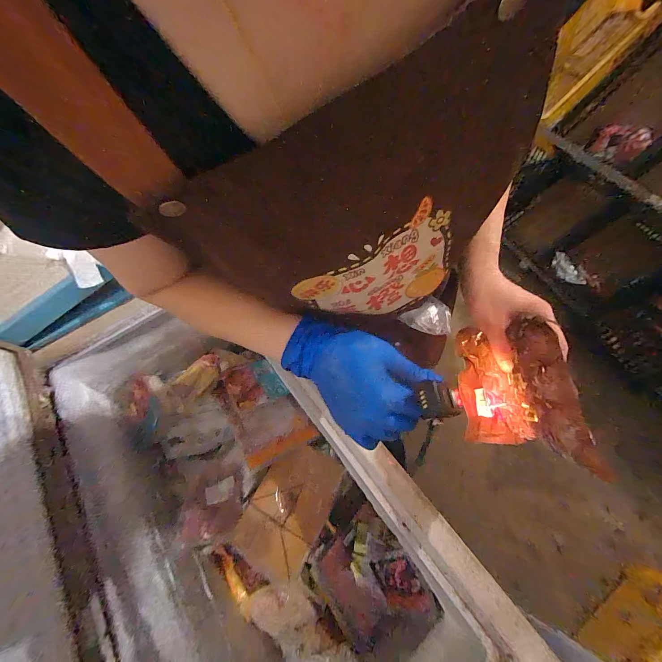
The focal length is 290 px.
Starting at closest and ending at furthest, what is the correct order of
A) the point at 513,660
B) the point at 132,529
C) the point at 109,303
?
the point at 513,660 < the point at 132,529 < the point at 109,303

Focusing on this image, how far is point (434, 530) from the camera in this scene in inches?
16.33

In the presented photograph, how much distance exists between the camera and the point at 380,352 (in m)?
0.263

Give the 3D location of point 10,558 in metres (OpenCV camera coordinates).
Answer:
(-0.371, 0.263, 0.332)

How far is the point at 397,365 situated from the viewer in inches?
10.23

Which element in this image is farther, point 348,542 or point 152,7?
point 348,542

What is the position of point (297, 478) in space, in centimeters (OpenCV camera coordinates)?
(-8.2, 36.4, 70.7)

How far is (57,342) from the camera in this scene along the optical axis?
0.543 m

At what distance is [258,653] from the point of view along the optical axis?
2.027 ft

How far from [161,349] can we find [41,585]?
1.432 ft

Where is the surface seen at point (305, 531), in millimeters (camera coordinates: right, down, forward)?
(-58, 464, 662)

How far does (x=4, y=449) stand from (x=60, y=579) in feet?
0.615

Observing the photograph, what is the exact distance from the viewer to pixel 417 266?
0.250 metres

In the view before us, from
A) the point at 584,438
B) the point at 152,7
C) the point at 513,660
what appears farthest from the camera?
the point at 513,660

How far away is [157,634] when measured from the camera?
0.434m

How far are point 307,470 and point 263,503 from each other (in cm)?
12.4

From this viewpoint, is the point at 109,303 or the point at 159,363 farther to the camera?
the point at 159,363

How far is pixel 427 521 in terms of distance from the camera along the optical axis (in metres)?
0.422

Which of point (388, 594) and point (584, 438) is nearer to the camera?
point (584, 438)

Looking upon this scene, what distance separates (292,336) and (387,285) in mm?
101

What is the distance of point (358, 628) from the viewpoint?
2.006 feet

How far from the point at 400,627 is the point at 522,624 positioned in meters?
0.330

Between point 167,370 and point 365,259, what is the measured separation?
0.732 m
